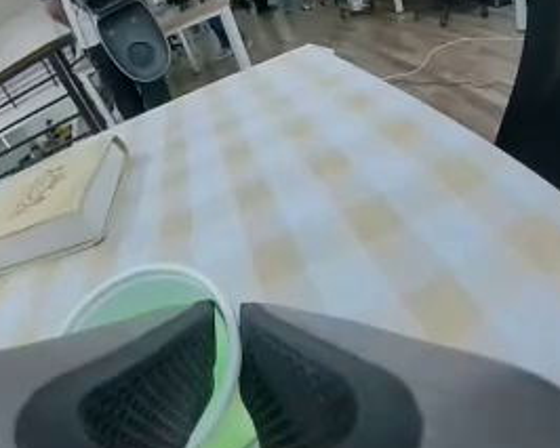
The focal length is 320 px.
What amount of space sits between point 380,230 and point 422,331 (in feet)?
0.225

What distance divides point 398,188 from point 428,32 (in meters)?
2.754

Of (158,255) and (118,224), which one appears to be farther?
(118,224)

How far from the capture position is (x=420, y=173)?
223 millimetres

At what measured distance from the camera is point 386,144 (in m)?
0.256

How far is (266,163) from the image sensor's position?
28.7 cm

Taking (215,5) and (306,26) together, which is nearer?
(215,5)

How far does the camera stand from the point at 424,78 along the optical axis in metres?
1.780

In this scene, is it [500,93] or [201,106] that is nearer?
[201,106]

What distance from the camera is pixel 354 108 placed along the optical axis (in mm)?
308

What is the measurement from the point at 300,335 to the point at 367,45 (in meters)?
2.841

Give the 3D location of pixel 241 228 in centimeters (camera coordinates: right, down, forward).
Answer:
(-2.9, 0.4, 23.9)

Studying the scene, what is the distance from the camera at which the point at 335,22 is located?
10.095ft

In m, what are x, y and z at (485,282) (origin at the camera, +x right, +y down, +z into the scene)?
(0.106, 0.034, 0.159)

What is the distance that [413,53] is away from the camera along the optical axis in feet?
6.706

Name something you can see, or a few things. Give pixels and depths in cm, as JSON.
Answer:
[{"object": "green cup", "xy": [140, 295], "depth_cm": 12.6}]

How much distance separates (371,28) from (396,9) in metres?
0.508

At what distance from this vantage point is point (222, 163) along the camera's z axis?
1.012ft
